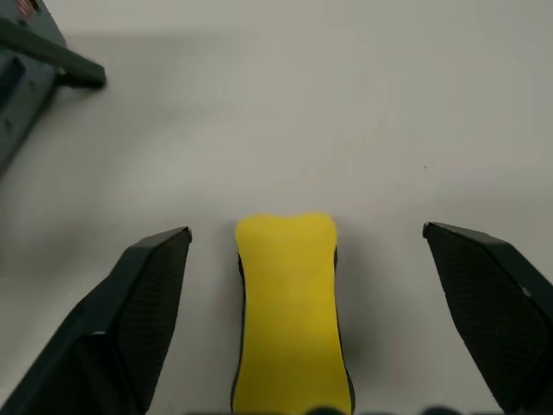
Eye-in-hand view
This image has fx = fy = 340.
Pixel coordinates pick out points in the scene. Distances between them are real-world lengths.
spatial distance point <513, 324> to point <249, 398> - 6.4 centimeters
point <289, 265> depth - 11.5 centimeters
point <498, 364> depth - 7.1 centimeters
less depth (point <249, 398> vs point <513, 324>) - point <513, 324>
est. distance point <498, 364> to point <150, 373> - 7.3 centimeters
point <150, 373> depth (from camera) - 7.2 centimeters
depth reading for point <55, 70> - 17.4 centimeters
